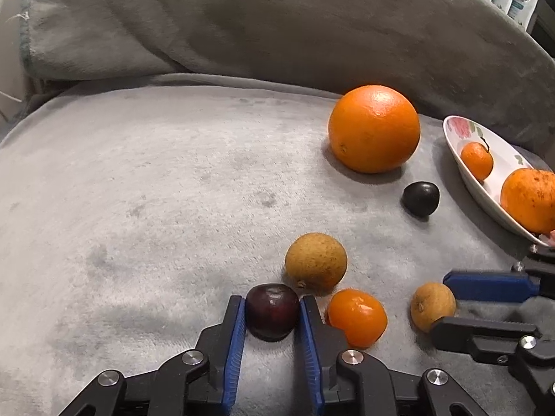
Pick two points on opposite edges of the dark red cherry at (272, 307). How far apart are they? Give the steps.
Real size ≈ 2.6 cm
Opposite edges: (272, 283), (272, 342)
Size in the image = 342 − 283 = 59 px
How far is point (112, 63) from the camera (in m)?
0.21
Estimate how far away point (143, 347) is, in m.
0.10
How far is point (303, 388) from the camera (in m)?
0.10
